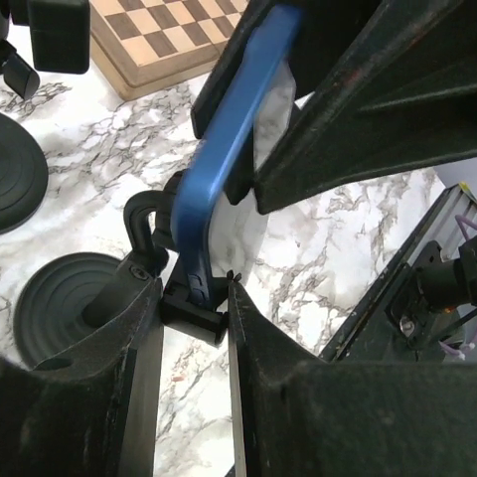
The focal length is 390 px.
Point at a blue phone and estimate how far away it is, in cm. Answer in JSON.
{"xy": [210, 228], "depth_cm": 10.1}
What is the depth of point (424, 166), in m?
0.120
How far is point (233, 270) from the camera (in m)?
0.144
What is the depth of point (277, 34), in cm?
11.0
